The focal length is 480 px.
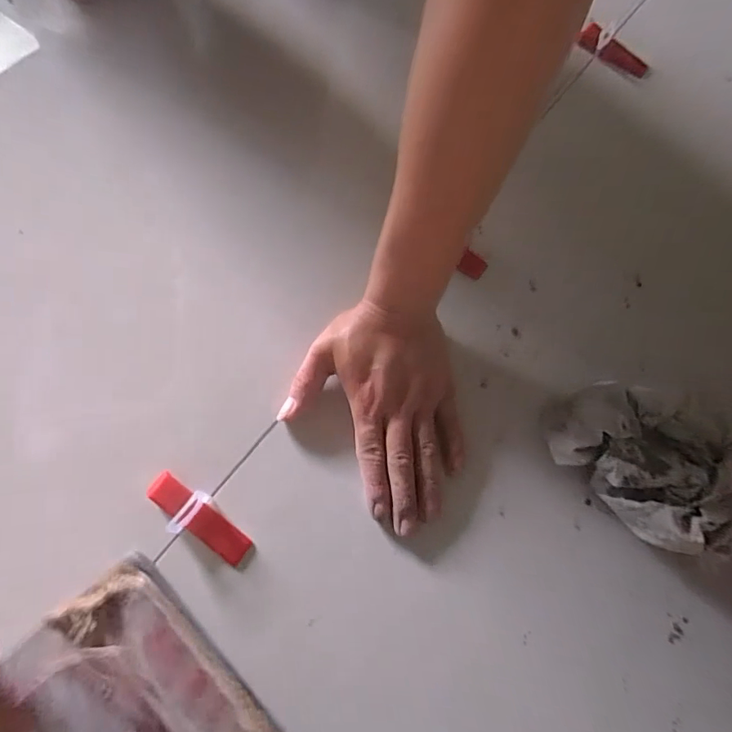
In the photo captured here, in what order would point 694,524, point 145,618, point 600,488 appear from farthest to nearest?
1. point 600,488
2. point 694,524
3. point 145,618

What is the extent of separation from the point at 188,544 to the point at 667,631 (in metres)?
0.341

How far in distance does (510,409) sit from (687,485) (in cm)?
12.1

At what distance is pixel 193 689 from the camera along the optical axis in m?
0.265

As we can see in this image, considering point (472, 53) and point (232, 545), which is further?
point (232, 545)

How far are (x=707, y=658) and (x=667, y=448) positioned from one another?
0.470ft

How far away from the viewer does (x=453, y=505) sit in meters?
0.356

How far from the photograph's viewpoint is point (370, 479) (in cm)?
35.1

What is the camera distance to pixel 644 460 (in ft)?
1.128

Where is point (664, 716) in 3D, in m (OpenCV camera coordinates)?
(0.195, 0.233, 0.331)

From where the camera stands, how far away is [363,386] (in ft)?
1.166

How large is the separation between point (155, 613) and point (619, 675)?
0.308 meters

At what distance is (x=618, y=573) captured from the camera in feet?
1.151

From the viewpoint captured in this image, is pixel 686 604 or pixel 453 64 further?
pixel 686 604

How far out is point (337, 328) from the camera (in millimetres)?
370

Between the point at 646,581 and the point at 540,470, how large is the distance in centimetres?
10.0

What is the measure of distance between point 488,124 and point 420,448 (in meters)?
0.215

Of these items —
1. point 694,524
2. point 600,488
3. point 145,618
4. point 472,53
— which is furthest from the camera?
point 600,488

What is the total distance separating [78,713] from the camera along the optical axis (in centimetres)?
24.1

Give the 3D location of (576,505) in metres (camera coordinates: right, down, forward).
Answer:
(0.155, 0.105, 0.370)

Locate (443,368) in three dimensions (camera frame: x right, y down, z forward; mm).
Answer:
(58, 3, 378)

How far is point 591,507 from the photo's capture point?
14.46 inches

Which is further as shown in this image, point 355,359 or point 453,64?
point 355,359
